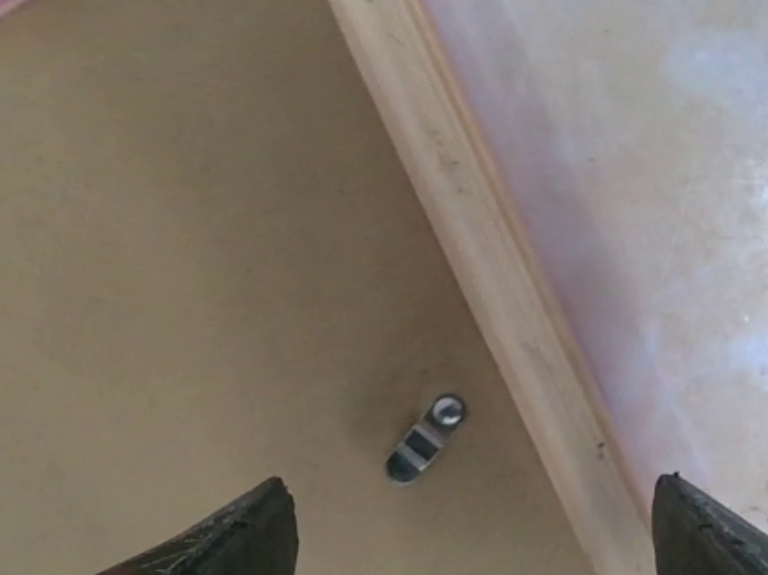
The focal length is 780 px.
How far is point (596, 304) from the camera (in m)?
0.167
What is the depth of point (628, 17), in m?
0.153
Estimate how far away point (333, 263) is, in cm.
16.8
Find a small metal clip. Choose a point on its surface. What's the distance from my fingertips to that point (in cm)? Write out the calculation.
Where the fingertips would meet: at (474, 493), depth: about 14.9 cm
Small metal clip: at (423, 442), depth: about 17.4 cm
Ahead = object depth - fingertip depth = 17.4 - 14.9 = 2.5 cm
Right of the fingertips: about -1.2 cm
Down from the fingertips: about -0.8 cm
Straight-line distance = sqrt(ahead^2 + right^2 + down^2) = sqrt(2.5^2 + (-1.2)^2 + (-0.8)^2) = 2.9 cm
